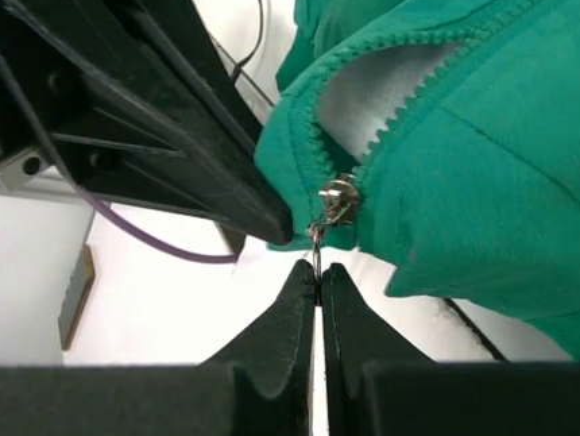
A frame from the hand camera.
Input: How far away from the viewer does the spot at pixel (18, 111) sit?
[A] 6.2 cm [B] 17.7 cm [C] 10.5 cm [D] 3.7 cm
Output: B
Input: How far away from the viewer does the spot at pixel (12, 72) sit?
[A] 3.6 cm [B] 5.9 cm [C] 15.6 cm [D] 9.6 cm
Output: C
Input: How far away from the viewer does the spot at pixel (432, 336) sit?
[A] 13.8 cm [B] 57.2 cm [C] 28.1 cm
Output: C
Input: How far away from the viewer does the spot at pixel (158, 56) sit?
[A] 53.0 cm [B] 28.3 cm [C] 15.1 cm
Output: C
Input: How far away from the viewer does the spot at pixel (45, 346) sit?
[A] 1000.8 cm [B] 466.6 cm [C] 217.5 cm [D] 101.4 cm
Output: D
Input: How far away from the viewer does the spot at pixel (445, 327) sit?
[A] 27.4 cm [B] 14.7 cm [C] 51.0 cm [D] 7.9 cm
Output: A
